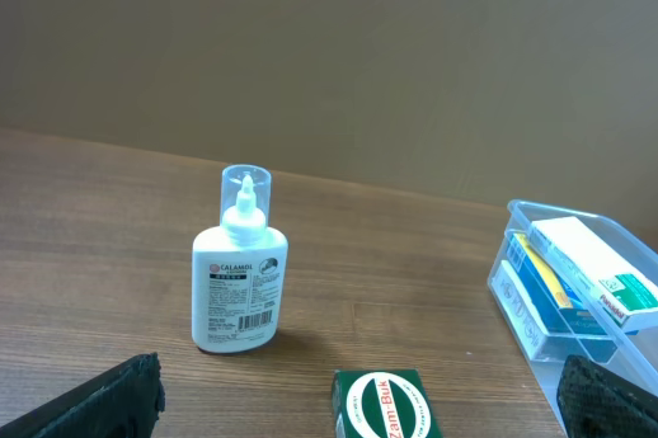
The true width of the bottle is 6.0 centimetres.
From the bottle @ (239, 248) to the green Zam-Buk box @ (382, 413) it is 13.9 centimetres.
